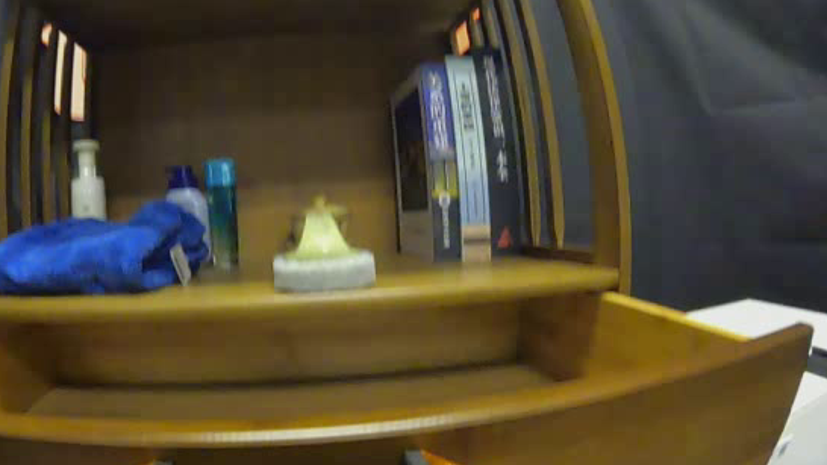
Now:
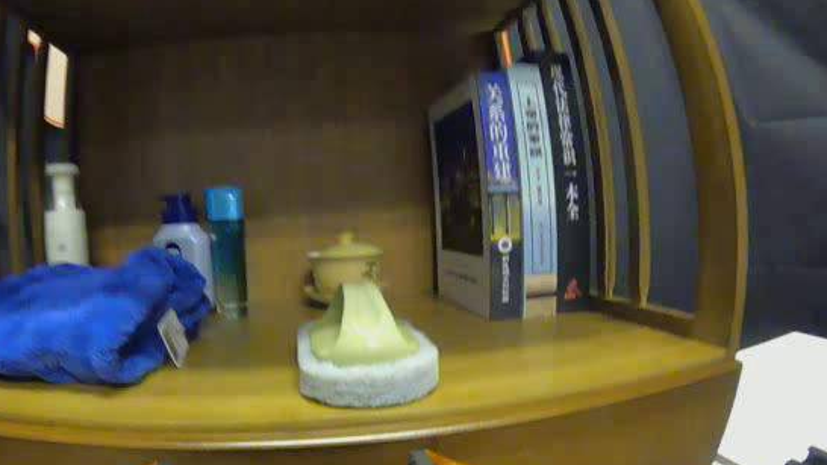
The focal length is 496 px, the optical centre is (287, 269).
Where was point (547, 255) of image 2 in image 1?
[480, 208]
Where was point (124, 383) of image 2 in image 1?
[146, 289]
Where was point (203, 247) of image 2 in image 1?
[202, 208]
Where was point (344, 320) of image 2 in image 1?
[305, 235]
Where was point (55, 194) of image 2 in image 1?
[80, 166]
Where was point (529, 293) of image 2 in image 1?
[466, 239]
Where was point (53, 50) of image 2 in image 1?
[77, 48]
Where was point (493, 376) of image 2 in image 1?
[419, 282]
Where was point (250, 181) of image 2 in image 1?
[241, 155]
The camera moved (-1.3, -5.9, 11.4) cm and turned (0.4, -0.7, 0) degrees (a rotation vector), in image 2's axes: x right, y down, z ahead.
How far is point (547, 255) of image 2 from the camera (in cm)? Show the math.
Same point in image 1: (480, 208)
Lens distortion: too large to triangulate
Estimated depth ~ 40.7 cm
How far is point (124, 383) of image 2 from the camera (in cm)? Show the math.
Same point in image 1: (146, 289)
Lens distortion: too large to triangulate
Estimated depth ~ 29.8 cm
